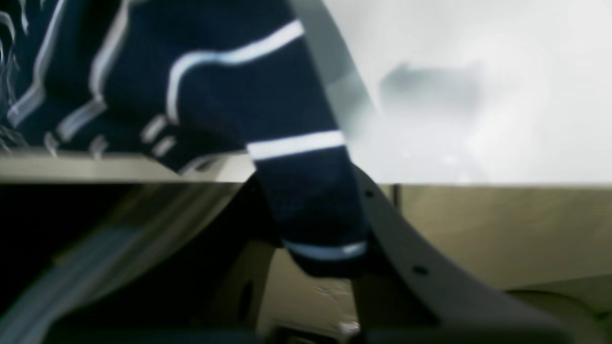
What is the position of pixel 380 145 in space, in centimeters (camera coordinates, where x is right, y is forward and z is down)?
(4.1, 14.9, -1.5)

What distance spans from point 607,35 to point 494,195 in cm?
92.6

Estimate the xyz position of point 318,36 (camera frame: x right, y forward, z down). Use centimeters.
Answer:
(0.6, 12.9, -6.5)

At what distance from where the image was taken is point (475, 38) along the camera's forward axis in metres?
0.112

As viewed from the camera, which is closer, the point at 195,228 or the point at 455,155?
the point at 455,155

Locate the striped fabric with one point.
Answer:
(288, 143)

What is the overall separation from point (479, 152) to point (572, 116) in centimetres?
3.8

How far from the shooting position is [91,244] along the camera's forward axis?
28.9 cm

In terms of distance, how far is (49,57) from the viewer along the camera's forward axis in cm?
16.4

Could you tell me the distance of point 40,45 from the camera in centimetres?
16.3

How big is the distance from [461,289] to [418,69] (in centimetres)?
10.3

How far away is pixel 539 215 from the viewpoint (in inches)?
33.85

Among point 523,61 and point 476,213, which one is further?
point 476,213

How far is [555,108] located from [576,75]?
0.015m

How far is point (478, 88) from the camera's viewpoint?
0.121 meters

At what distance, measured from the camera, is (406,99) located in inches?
5.22

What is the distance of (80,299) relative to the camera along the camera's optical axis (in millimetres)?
238

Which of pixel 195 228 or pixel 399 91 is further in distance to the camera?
pixel 195 228
